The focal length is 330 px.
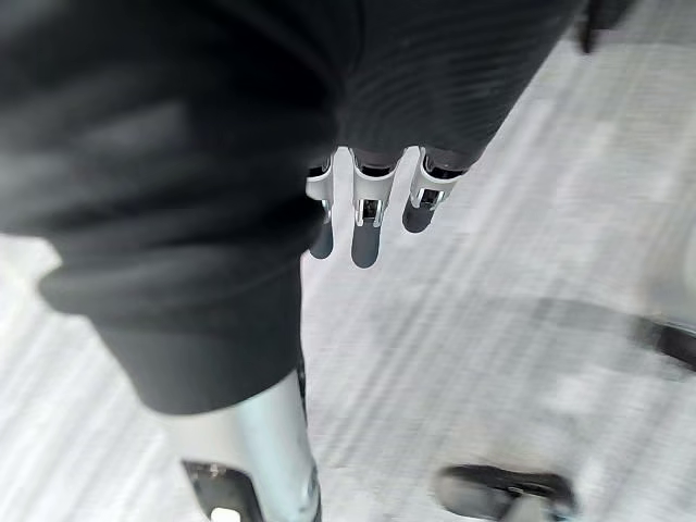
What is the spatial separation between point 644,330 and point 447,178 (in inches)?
20.48

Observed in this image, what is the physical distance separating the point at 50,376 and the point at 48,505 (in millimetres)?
279

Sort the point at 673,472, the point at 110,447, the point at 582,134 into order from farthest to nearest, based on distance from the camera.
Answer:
the point at 110,447, the point at 582,134, the point at 673,472

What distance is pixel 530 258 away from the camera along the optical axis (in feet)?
1.70

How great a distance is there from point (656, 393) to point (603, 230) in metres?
0.24

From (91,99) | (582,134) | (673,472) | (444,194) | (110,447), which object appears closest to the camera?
(91,99)

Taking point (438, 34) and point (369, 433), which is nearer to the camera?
point (438, 34)

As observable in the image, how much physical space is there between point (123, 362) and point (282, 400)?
2.8cm

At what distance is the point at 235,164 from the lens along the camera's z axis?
48 millimetres

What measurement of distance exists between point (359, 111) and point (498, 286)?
20.48 inches

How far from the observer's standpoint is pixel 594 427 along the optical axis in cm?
45.0

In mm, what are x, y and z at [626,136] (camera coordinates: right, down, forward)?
(457, -220, 512)

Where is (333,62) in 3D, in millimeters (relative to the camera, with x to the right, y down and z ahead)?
(-1, -34, 53)

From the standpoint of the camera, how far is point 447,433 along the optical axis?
49.9 centimetres

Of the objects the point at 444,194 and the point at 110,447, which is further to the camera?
the point at 110,447

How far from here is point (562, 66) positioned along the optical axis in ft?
1.86

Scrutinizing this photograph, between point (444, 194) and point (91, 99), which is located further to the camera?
point (444, 194)

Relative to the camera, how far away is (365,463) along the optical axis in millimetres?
522

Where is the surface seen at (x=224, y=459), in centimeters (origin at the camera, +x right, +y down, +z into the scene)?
(-2.0, 3.3, 5.8)

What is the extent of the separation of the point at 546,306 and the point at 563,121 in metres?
0.32

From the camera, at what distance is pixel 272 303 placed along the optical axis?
5.8cm

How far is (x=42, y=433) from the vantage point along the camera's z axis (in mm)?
744

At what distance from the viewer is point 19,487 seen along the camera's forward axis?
73.5 cm
